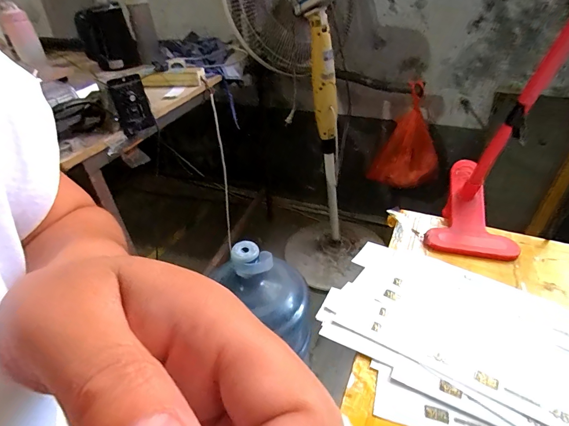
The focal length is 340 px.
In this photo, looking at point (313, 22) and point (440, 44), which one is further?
point (440, 44)

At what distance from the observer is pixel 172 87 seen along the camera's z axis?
2.756ft

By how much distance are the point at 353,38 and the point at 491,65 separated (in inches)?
17.60

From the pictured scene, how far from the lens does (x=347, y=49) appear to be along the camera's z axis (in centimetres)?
119.4

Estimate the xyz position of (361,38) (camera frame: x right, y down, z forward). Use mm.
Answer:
(268, -606, 1175)

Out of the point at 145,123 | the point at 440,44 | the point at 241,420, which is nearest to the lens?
the point at 241,420

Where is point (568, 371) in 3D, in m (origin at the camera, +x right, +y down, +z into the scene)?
(0.167, 0.094, 0.200)

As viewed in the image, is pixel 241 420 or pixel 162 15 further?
pixel 162 15

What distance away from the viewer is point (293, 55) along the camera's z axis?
0.948 m

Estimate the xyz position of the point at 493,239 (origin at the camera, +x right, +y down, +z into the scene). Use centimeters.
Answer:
(18.4, 2.3, 29.8)

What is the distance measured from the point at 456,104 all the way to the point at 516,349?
43.67 inches

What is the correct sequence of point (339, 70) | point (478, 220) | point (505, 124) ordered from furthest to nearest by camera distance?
point (339, 70), point (478, 220), point (505, 124)

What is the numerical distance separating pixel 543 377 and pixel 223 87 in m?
0.913

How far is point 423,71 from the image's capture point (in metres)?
1.106

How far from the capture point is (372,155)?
4.198ft

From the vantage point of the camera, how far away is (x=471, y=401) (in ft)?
0.629

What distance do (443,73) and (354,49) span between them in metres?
0.312

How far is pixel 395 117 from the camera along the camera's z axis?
1.292m

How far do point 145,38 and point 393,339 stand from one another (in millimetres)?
1120

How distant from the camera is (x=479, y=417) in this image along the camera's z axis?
186 millimetres

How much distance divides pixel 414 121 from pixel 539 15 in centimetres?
40.1

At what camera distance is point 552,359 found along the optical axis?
0.206 m
